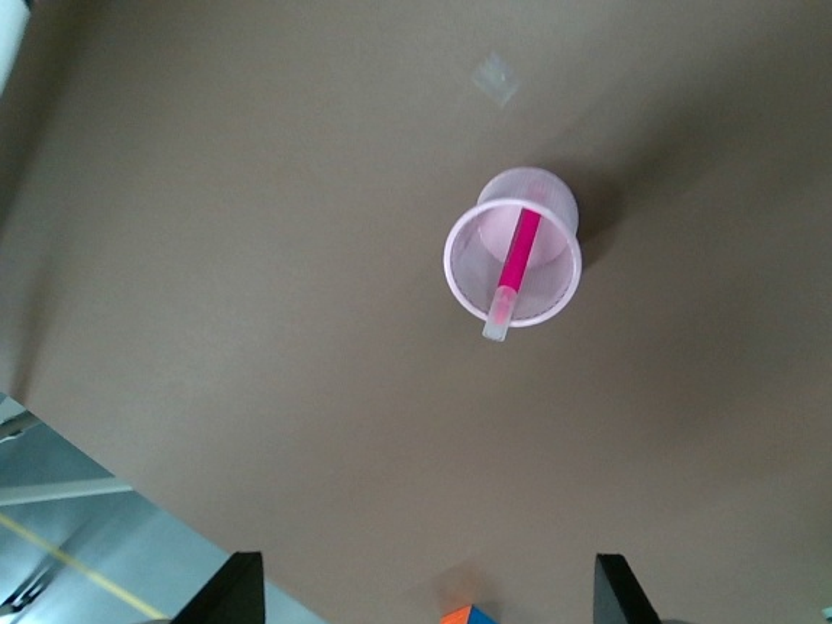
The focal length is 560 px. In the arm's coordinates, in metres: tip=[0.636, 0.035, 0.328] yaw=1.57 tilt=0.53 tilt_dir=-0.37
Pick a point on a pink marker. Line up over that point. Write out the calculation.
Pink marker: pixel (523, 242)
Where the gripper would land: (532, 225)
Offset right in the picture ~ -0.005 m
Offset up in the picture ~ -0.009 m
Picture right, in the arm's axes = (cos(yaw), sin(yaw)) = (cos(1.57), sin(1.57)) = (0.001, 1.000)
Picture up, in the arm's axes = (-sin(yaw), cos(yaw)) = (-1.000, 0.001)
Move = offset right * picture right + offset up * picture up = -0.005 * (0.001, 1.000) + (-0.009) * (-1.000, 0.001) = (0.009, -0.005) m
New position = tip + move = (0.636, 0.035) + (0.009, -0.005) = (0.645, 0.030) m
Length of the move = sqrt(0.009**2 + (-0.005)**2) = 0.010 m
Lined up to begin with (within 0.02 m)? 0.010 < 0.02, so yes
